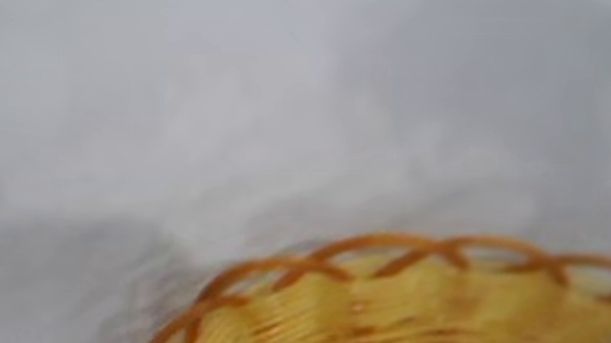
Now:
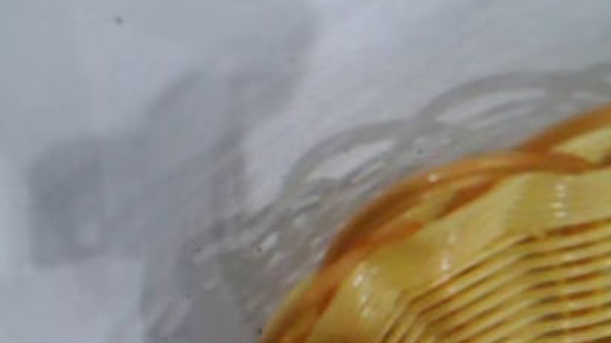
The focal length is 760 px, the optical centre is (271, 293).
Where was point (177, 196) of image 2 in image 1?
[104, 297]
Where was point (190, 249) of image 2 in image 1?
[107, 336]
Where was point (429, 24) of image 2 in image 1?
[286, 208]
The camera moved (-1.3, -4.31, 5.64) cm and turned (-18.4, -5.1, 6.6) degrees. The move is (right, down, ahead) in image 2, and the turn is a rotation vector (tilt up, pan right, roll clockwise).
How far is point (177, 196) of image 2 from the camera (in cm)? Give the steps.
Match in image 1: (104, 297)
Lens distortion: small
Corrected for the turn = (104, 297) rotated by (18.4, 5.1, -6.6) degrees = (155, 63)
Disparity in y = 63 - 196 = -133 px
Pixels from centre = 63 - 293 = -230 px
Depth = (focal length * move down - pixels from centre * move ahead) / disparity = (760 * (-4.31) - (-230) * 5.64) / (-133) = (-3275.6 - (-1297.2)) / (-133) = -1978.4 / (-133) = 14.9 cm
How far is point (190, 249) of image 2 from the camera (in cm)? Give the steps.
Match in image 1: (107, 336)
Lens distortion: small
Corrected for the turn = (107, 336) rotated by (18.4, 5.1, -6.6) degrees = (165, 104)
Disparity in y = 104 - 249 = -145 px
Pixels from centre = 104 - 293 = -189 px
Depth = (focal length * move down - pixels from centre * move ahead) / disparity = (760 * (-4.31) - (-189) * 5.64) / (-145) = (-3275.6 - (-1065.96)) / (-145) = -2209.64 / (-145) = 15.2 cm
